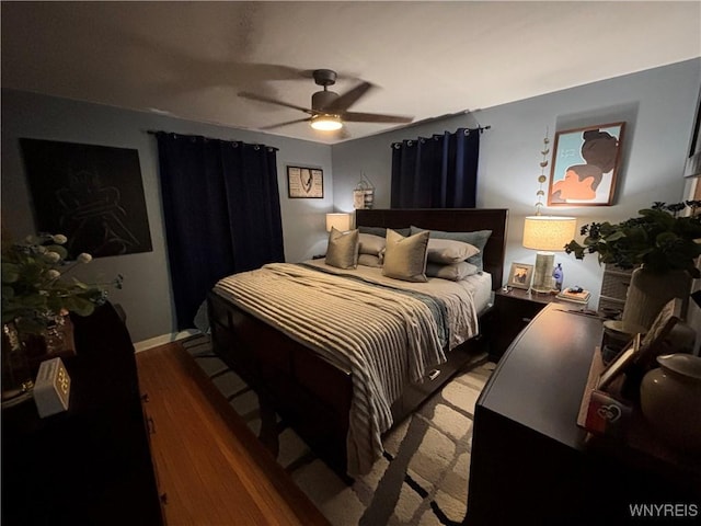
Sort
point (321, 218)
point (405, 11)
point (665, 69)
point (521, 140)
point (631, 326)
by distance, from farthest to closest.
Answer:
point (321, 218), point (521, 140), point (665, 69), point (405, 11), point (631, 326)

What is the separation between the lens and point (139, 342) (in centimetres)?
294

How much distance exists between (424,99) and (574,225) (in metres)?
1.60

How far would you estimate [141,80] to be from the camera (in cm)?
207

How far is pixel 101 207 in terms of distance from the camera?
259 centimetres

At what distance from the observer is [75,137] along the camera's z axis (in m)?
2.43

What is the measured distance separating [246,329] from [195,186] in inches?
76.2

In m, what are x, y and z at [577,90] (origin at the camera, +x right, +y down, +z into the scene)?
(1.82, -1.38, 2.25)

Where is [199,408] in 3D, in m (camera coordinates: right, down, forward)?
(-1.09, 1.05, 2.04)

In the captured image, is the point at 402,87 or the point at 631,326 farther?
the point at 402,87

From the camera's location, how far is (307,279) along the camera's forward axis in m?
2.41

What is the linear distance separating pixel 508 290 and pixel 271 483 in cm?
229

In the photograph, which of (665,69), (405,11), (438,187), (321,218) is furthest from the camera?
(321,218)

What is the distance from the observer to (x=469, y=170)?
9.50 feet

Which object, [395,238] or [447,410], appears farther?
[395,238]

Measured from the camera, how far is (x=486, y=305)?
2.58 m

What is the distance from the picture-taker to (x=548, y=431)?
70cm

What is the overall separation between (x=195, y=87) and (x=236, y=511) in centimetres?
279

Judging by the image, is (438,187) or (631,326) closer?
(631,326)

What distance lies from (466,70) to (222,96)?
76.3 inches

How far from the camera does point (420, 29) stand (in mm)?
1488

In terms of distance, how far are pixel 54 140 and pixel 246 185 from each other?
64.3 inches

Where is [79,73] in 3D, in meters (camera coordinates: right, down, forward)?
(-1.88, -1.31, 1.95)
